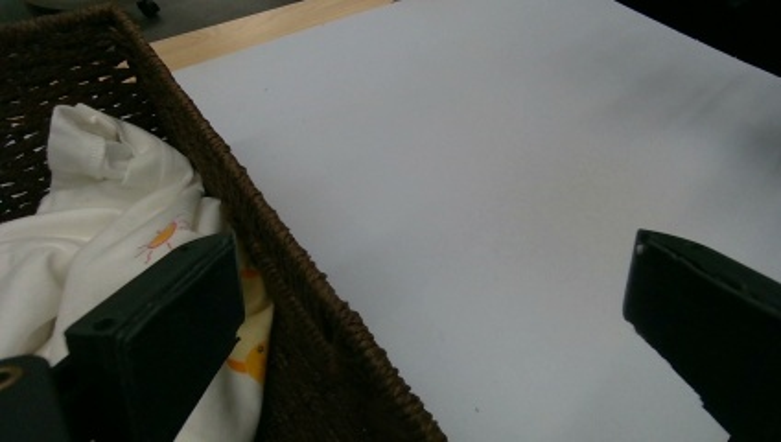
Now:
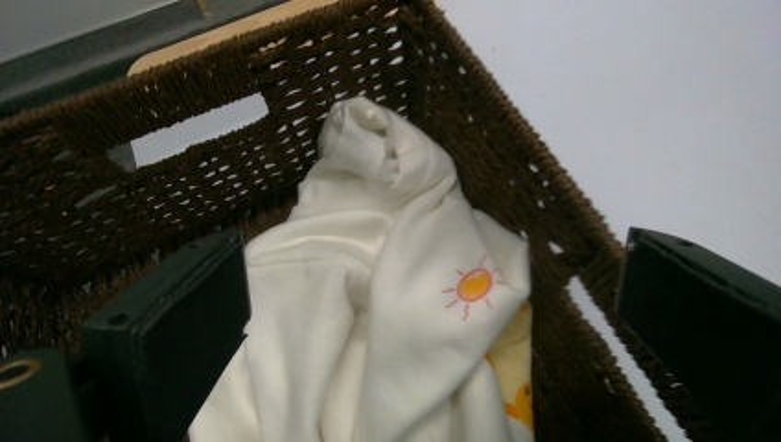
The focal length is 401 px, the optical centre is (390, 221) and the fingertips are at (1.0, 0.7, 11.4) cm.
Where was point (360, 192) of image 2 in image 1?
[99, 195]
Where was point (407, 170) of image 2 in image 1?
[136, 167]
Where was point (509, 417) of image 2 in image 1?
[233, 371]
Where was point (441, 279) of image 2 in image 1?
[139, 239]
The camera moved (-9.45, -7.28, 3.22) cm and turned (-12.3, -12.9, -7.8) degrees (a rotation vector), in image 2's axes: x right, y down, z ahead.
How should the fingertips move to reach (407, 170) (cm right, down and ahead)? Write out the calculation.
Match in image 1: (136, 167)
Lens distortion: small
Corrected for the turn = (136, 167) rotated by (12.3, 12.9, 7.8) degrees = (252, 59)
Parallax in x = 252 − 407 = -155 px
Pixels from centre = 252 − 390 = -138 px
Depth = (focal length × move right − pixels from centre × move ahead) ÷ parallax = (401 × (-9.45) − (-138) × 3.22) ÷ (-155) = (-3789.45 − (-444.36)) ÷ (-155) = -3345.09 ÷ (-155) = 21.6 cm
Right of the camera = (x − centre x) × depth ÷ focal length = (407 − 390) × 21.6 ÷ 401 = 0.9 cm
Down from the camera = (y − centre y) × depth ÷ focal length = (170 − 221) × 21.6 ÷ 401 = -2.7 cm
From the fingertips = (right, down, depth) − fingertips = (0.9, -2.7, 21.6) − (1.0, 0.7, 11.4) = (-0.1, -3.4, 10.2) cm
Would closing now pinch that exact spot? no
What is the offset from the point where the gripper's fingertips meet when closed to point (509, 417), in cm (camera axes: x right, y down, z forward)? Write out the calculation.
Match in image 1: (233, 371)
Lens distortion: small
Corrected for the turn = (233, 371) rotated by (12.3, 12.9, 7.8) degrees = (324, 259)
Parallax in x = 324 − 509 = -185 px
Pixels from centre = 324 − 390 = -66 px
Depth = (focal length × move right − pixels from centre × move ahead) ÷ parallax = (401 × (-9.45) − (-66) × 3.22) ÷ (-185) = (-3789.45 − (-212.52)) ÷ (-185) = -3576.93 ÷ (-185) = 19.3 cm
Right of the camera = (x − centre x) × depth ÷ focal length = (509 − 390) × 19.3 ÷ 401 = 5.7 cm
Down from the camera = (y − centre y) × depth ÷ focal length = (417 − 221) × 19.3 ÷ 401 = 9.4 cm
From the fingertips = (right, down, depth) − fingertips = (5.7, 9.4, 19.3) − (1.0, 0.7, 11.4) = (4.7, 8.7, 7.9) cm
Would closing now pinch that exact spot? no
